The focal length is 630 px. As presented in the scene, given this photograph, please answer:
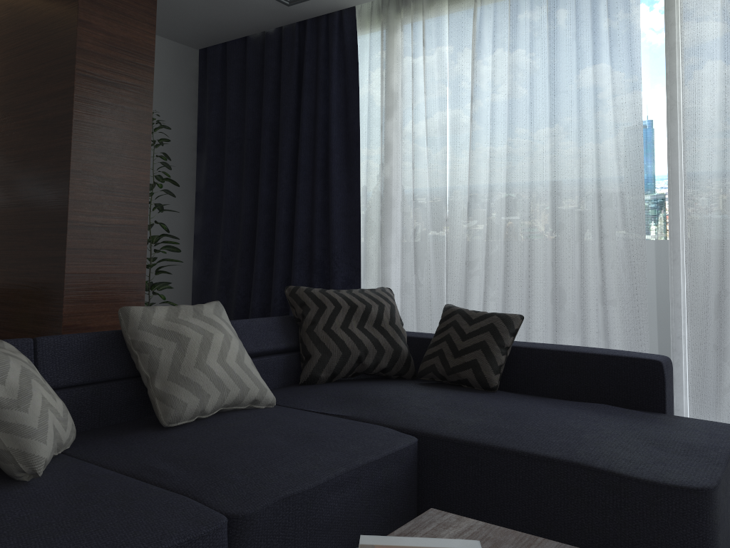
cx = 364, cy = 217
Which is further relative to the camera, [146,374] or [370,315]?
[370,315]

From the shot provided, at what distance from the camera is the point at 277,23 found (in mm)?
4478

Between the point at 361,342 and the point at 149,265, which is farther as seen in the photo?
the point at 149,265

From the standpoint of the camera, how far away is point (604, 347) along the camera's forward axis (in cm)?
319

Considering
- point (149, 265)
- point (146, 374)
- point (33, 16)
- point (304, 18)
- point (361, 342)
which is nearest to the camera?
point (146, 374)

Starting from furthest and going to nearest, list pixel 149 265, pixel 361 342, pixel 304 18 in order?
pixel 304 18 → pixel 149 265 → pixel 361 342

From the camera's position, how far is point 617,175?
3226mm

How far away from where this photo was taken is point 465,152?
12.4ft

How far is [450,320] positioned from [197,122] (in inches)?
118

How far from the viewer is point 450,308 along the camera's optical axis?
2.99 metres

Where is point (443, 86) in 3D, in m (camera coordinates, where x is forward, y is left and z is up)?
(3.84, -0.48, 0.80)

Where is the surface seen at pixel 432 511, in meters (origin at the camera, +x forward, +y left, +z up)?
(1.31, -0.14, -0.61)

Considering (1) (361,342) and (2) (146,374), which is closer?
(2) (146,374)

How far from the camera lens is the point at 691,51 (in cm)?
301

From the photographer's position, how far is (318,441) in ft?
6.28

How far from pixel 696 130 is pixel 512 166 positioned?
0.93m

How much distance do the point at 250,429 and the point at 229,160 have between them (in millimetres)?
3061

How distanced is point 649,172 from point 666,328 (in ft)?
2.60

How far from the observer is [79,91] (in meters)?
3.13

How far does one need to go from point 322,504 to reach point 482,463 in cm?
58

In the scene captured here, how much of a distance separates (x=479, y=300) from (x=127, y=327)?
210cm

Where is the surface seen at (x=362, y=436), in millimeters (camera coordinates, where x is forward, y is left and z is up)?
(2008, 8, -696)

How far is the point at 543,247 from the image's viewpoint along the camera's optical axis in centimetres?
346
